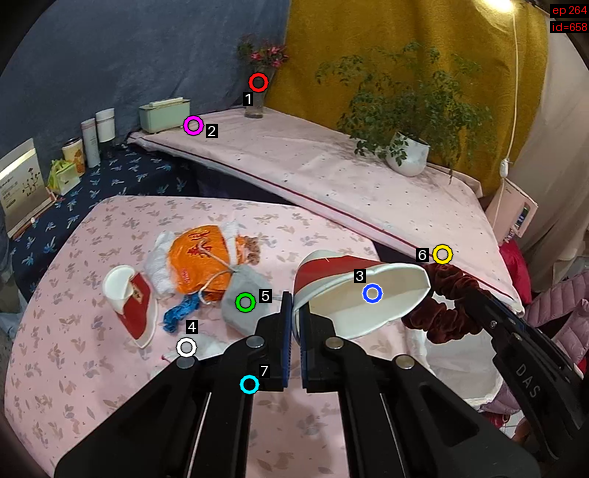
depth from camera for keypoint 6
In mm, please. 409
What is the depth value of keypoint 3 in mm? 130
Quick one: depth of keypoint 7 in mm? 62
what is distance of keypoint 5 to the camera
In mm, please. 261
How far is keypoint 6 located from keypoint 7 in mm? 478
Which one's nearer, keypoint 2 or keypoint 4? keypoint 4
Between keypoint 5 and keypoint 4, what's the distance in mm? 96
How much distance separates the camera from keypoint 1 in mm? 898
